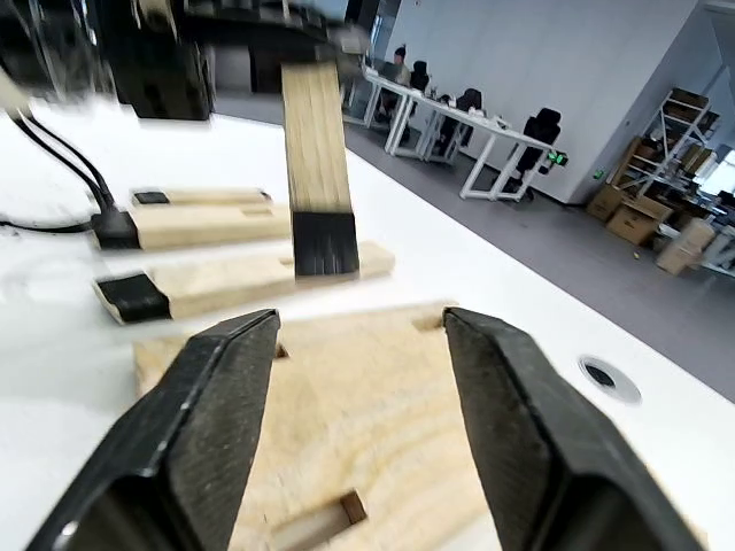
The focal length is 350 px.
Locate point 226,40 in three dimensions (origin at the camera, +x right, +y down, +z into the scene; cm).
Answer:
(-5.2, -9.8, 13.3)

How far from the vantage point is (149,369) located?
15.8cm

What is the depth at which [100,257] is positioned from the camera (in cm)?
25.1

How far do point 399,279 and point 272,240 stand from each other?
0.132 meters

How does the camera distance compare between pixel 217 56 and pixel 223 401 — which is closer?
pixel 223 401

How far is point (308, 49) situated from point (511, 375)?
0.492 ft

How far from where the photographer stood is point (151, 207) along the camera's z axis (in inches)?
11.71

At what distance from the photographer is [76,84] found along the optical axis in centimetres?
12.7

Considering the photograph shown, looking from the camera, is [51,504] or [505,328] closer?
[505,328]

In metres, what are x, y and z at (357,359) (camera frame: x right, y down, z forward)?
(-0.004, 0.037, 0.204)

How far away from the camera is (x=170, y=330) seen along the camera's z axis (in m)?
0.214

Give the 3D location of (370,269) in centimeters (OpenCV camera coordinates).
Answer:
(0.5, -2.6, 32.7)

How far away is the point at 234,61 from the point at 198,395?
0.464 feet

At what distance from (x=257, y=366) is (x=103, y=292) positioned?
0.558 ft

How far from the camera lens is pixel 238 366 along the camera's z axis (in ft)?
0.242

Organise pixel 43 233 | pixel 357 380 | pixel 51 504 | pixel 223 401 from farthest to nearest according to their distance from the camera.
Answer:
pixel 43 233 > pixel 357 380 > pixel 51 504 > pixel 223 401

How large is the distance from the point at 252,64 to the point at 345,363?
0.490 feet

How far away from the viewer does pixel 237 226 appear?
1.006 feet

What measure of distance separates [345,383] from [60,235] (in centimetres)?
24.4

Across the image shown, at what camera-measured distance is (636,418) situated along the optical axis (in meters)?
0.284

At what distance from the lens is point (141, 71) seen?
128 millimetres

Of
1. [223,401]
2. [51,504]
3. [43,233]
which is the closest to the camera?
[223,401]

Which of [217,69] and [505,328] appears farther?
[217,69]
